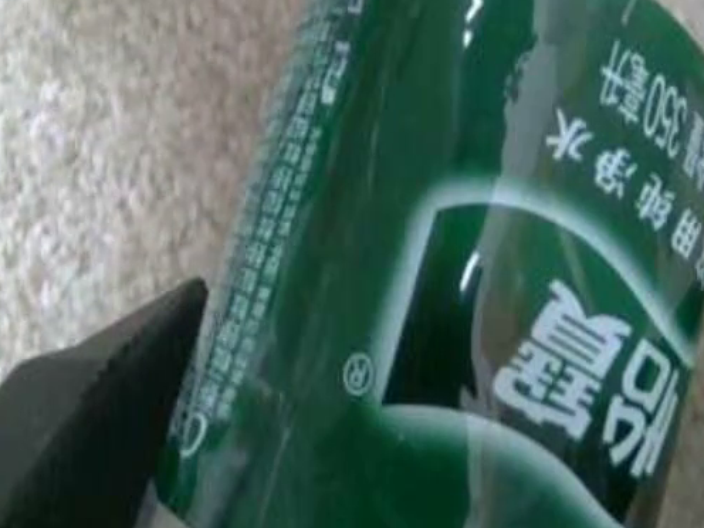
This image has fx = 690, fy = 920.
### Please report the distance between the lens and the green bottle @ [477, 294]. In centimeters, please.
Around 8.7 centimeters.

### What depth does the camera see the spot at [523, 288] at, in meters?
Looks like 0.087 meters.

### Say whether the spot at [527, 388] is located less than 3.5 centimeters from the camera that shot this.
no

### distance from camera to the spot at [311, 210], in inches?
Close to 3.8 inches.

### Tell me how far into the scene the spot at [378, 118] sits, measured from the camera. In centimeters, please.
Somewhere near 9.3 centimeters.

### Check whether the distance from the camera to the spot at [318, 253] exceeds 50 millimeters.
yes

